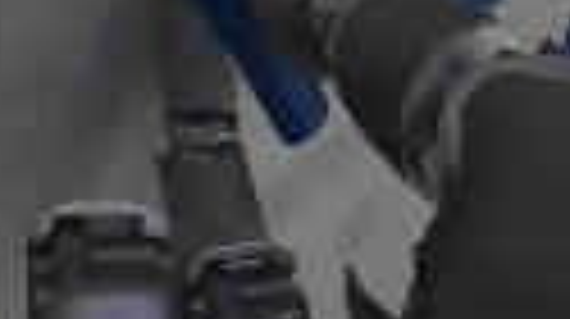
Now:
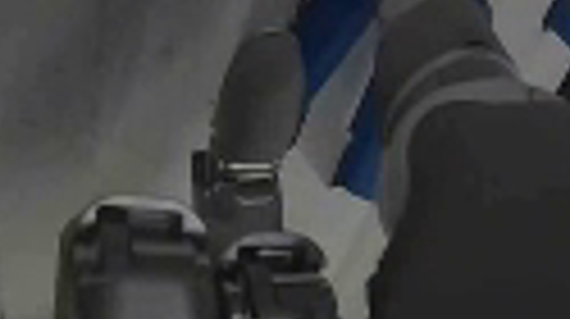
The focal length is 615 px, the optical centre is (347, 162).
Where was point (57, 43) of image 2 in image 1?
out of view
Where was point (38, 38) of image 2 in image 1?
out of view
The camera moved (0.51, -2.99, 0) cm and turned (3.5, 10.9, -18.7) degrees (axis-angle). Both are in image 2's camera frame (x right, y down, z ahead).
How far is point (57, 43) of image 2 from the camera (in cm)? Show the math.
Match in image 1: out of view, so can't triangulate
Depth by eye ≈ 12.1 cm
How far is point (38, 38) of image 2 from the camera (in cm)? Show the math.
Match in image 1: out of view, so can't triangulate
Depth by eye ≈ 11.7 cm
